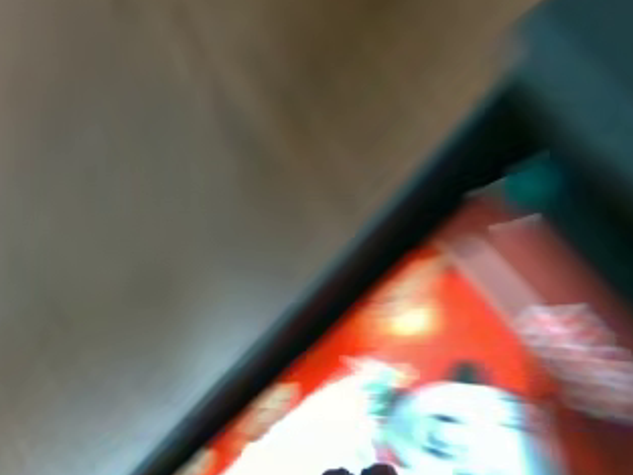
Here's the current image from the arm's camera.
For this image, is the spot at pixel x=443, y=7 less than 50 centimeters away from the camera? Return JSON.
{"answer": true}
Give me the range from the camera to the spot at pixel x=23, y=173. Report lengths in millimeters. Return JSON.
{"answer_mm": 291}
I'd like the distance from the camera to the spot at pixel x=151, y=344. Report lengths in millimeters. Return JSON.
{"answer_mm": 259}
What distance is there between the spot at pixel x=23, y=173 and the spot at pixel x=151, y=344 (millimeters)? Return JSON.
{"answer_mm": 98}
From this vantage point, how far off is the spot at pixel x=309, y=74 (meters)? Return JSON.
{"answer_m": 0.236}
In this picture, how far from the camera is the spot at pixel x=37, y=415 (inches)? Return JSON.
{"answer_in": 11.1}
